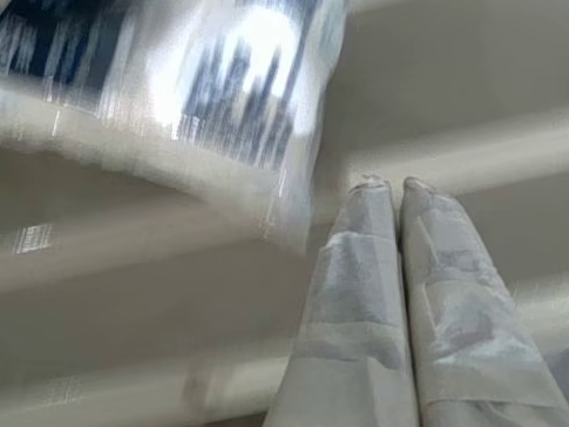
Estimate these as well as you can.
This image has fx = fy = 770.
1. Tell me how far into the scene pixel x=549, y=228 sits, measured from the camera.
[A] 426 mm [B] 207 mm
B
2. How far from the camera would you say pixel x=188, y=221 is?
[A] 504 mm [B] 1005 mm [C] 253 mm [D] 127 mm
C
3. Find the depth of pixel x=252, y=353.
[A] 138 mm [B] 203 mm [C] 93 mm
B
